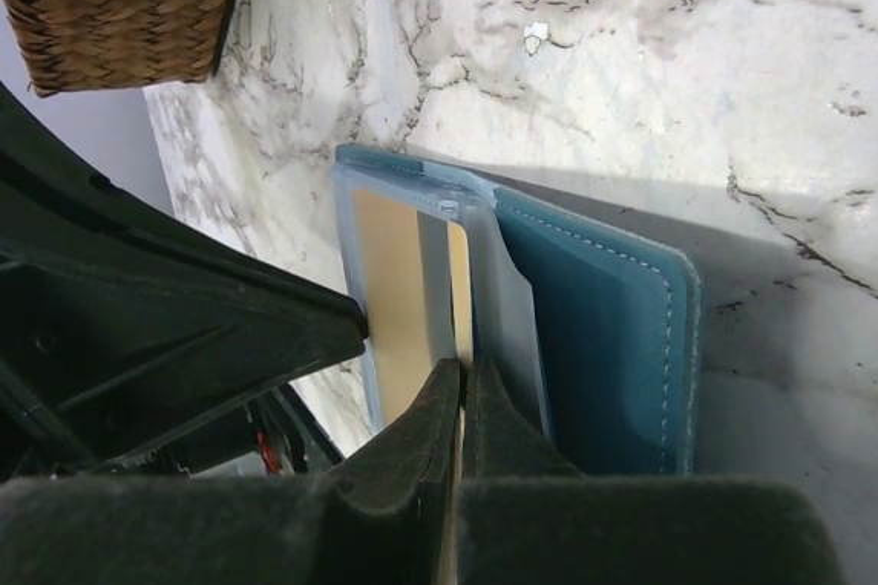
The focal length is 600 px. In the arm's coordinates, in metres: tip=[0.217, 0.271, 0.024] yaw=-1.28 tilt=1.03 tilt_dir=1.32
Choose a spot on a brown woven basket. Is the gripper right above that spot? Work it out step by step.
Brown woven basket: at (117, 3)
Where the gripper would land: (509, 356)
Gap right in the picture ≈ -0.183 m
Gap up in the picture ≈ 0.089 m
Picture right, in the arm's axes = (cos(yaw), sin(yaw)) = (cos(-1.28), sin(-1.28)) = (0.287, -0.958)
Picture up, in the arm's axes = (-sin(yaw), cos(yaw)) = (0.958, 0.287)
Move = gap right × picture right + gap up × picture up = -0.183 × (0.287, -0.958) + 0.089 × (0.958, 0.287) = (0.033, 0.201) m
Target = tip + move = (0.217, 0.271) + (0.033, 0.201) = (0.250, 0.472) m
Distance to move = √(0.033² + 0.201²) = 0.204 m
Lined up (within 0.02 m)? 0.204 ≥ 0.02, so no
